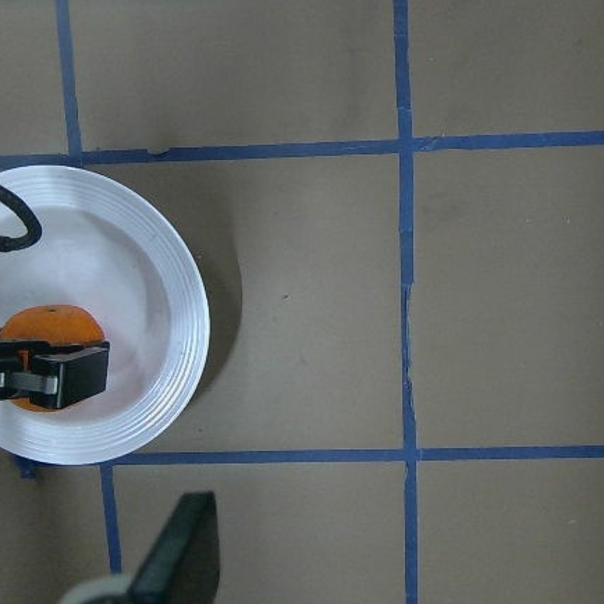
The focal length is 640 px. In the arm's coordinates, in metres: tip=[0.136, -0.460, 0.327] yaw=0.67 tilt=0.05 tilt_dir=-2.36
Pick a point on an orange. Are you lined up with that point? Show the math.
Orange: at (57, 324)
Where the gripper would land: (400, 303)
Gap right in the image ≈ -0.237 m
Gap up in the image ≈ -0.004 m
Image right, in the arm's axes = (cos(yaw), sin(yaw)) = (cos(0.67), sin(0.67)) = (0.784, 0.621)
Image up, in the arm's axes = (-sin(yaw), cos(yaw)) = (-0.621, 0.784)
Move = gap right × image right + gap up × image up = -0.237 × (0.784, 0.621) + (-0.004) × (-0.621, 0.784) = (-0.183, -0.150) m
Target = tip + move = (0.136, -0.460) + (-0.183, -0.150) = (-0.047, -0.610) m
Distance to move = √((-0.183)² + (-0.150)²) = 0.237 m
Lined up (within 0.02 m)? 0.237 ≥ 0.02, so no
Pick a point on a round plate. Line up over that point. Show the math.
Round plate: at (110, 256)
Where the gripper would land: (400, 303)
Gap right in the image ≈ -0.215 m
Gap up in the image ≈ 0.040 m
Image right, in the arm's axes = (cos(yaw), sin(yaw)) = (cos(0.67), sin(0.67)) = (0.784, 0.621)
Image up, in the arm's axes = (-sin(yaw), cos(yaw)) = (-0.621, 0.784)
Move = gap right × image right + gap up × image up = -0.215 × (0.784, 0.621) + 0.040 × (-0.621, 0.784) = (-0.193, -0.102) m
Target = tip + move = (0.136, -0.460) + (-0.193, -0.102) = (-0.057, -0.562) m
Distance to move = √((-0.193)² + (-0.102)²) = 0.218 m
Already lined up (within 0.02 m)? 0.218 ≥ 0.02, so no
